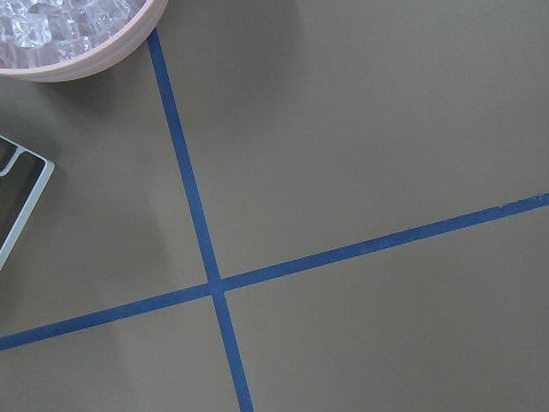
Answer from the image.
**Guess how far the spot at <34, 123> is from the lens. (Unit: millimeters) No need to be exact.**
The range from the camera to the spot at <34, 123> is 430 millimeters.

**distance from camera to the spot at <207, 23>, in millimeters? No need to be exact.**
From the look of it, the spot at <207, 23> is 435 millimeters from the camera.

**How far away from the viewer does the spot at <279, 331> sit, in millimeters? No need to be exact.**
The image puts the spot at <279, 331> at a depth of 414 millimeters.

**Not the pixel distance, the real one: how far is the spot at <164, 142> from the spot at <34, 123>, in millimeters? No need to be exact.**
The real-world distance between the spot at <164, 142> and the spot at <34, 123> is approximately 104 millimeters.

